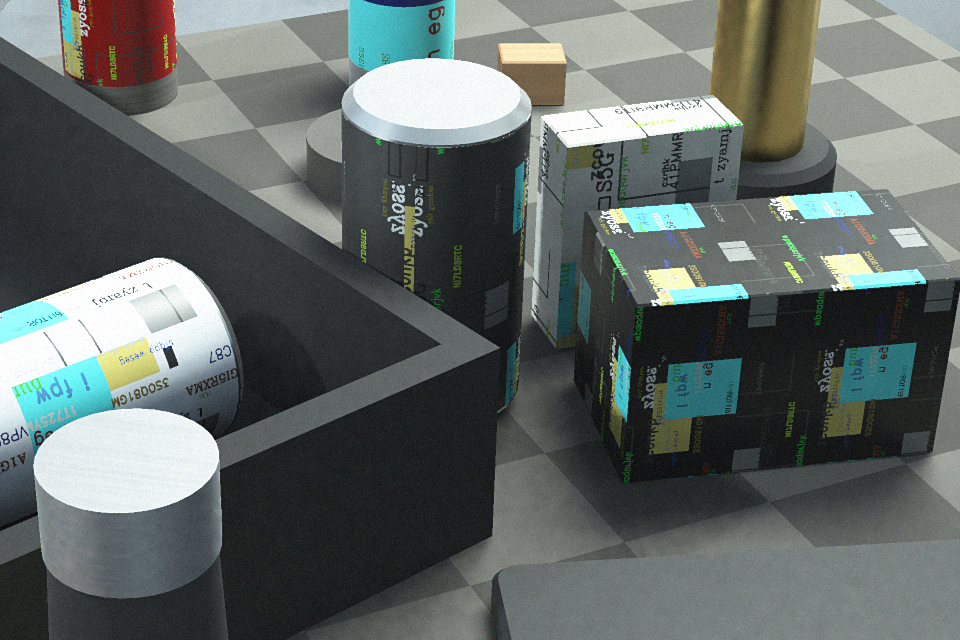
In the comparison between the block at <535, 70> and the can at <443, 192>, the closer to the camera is the can.
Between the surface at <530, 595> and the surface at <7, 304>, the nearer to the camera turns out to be the surface at <530, 595>.
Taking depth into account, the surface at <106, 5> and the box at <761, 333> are 15.2 inches apart.
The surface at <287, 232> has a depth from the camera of 29.0 inches.
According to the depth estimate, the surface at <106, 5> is 37.7 inches from the camera.
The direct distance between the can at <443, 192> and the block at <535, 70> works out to 11.8 inches.
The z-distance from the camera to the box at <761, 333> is 28.4 inches.
